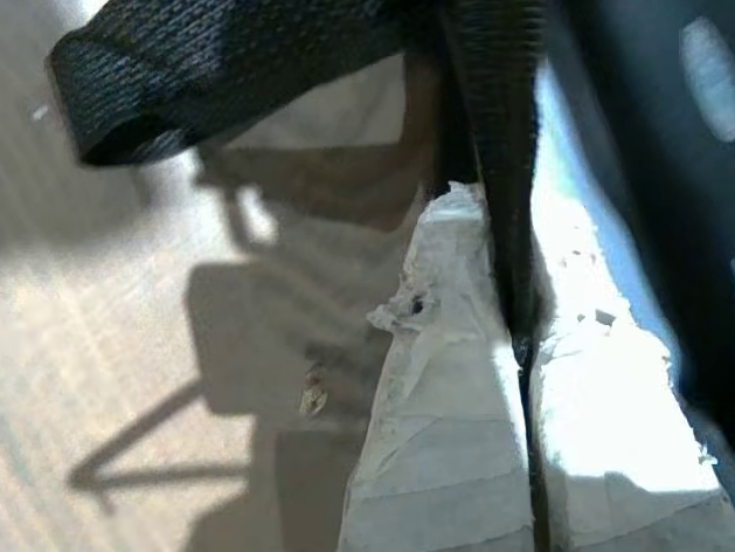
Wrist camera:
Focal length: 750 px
Guess how far the spot at (233, 261) is from the lens. Measure in inches. No need to be exact. -> Depth: 11 in.
Is the spot at (249, 215) out past 8 in from the camera? Answer yes or no. -> yes
distance from camera to the spot at (27, 530), in inches? No need to be exact. -> About 12 in from the camera.
What's the depth to the spot at (106, 187), in inches? No need to be exact. -> It's 10 in away.
